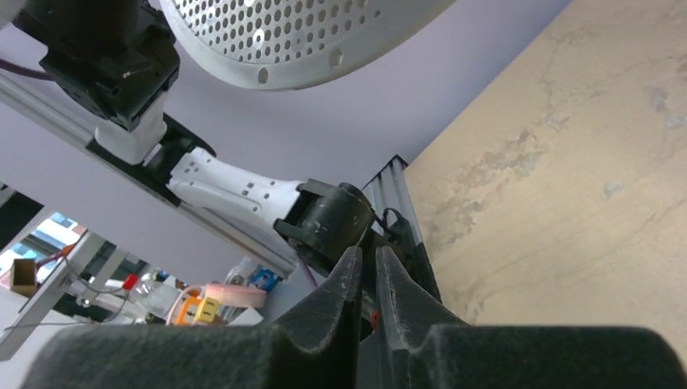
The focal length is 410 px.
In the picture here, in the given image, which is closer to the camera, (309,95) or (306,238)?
(306,238)

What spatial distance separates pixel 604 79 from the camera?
0.398 meters

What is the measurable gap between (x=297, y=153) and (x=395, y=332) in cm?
65.1

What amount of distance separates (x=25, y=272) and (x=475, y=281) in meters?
3.149

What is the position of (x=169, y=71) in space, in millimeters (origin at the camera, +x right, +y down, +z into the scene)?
(-137, -97, 339)

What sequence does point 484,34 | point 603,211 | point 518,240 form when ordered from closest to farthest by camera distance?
point 603,211 < point 518,240 < point 484,34

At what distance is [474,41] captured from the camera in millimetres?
625

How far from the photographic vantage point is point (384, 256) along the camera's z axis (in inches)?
5.07

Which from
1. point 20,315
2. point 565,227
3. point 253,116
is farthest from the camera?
point 20,315

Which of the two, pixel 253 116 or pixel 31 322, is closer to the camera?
pixel 253 116

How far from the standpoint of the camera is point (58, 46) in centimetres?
26.0

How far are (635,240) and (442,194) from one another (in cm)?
26.6

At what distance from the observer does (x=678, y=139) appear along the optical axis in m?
0.287

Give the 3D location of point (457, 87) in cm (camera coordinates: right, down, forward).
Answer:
(18.4, -17.1, 65.8)

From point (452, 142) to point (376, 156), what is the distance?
161 mm

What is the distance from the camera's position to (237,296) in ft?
2.427

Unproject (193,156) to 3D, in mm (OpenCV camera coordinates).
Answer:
(-182, -46, 517)

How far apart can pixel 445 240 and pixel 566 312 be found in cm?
18.6

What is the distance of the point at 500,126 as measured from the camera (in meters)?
0.507

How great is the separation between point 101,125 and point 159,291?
20.58 inches

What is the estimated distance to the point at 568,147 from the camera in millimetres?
382

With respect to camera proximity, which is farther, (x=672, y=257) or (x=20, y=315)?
(x=20, y=315)

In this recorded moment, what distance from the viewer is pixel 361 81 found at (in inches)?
25.87
